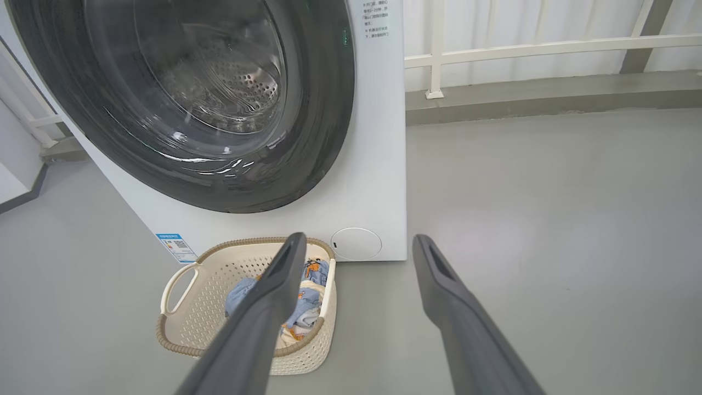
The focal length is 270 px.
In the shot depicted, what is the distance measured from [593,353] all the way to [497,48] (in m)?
1.112

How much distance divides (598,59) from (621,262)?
110.4 cm

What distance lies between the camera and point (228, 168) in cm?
45.6

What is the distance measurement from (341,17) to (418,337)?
0.497 meters

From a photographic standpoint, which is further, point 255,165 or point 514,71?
point 514,71

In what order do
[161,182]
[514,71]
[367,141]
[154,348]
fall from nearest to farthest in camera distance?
1. [367,141]
2. [161,182]
3. [154,348]
4. [514,71]

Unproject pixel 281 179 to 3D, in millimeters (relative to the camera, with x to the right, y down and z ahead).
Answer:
(-111, -28, 437)

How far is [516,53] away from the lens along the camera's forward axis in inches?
43.07

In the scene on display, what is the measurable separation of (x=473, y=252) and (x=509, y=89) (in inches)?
35.62

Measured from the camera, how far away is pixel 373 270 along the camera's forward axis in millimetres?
611

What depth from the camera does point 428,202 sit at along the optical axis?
769 millimetres

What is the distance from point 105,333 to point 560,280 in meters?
0.968

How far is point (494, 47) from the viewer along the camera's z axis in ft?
3.680

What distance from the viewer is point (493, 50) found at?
1.102 m

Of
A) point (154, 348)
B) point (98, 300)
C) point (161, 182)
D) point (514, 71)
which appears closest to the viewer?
point (161, 182)

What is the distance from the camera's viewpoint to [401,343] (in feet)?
1.576

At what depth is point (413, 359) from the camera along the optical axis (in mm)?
457

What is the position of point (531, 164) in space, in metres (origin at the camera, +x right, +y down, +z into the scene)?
(0.553, -0.097, 0.834)

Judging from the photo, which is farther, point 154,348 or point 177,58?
point 154,348

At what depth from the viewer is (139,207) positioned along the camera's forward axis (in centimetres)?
56.9

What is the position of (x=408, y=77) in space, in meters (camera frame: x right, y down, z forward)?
(0.263, -0.540, 1.236)

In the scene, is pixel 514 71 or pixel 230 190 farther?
pixel 514 71

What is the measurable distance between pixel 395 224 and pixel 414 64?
0.868m
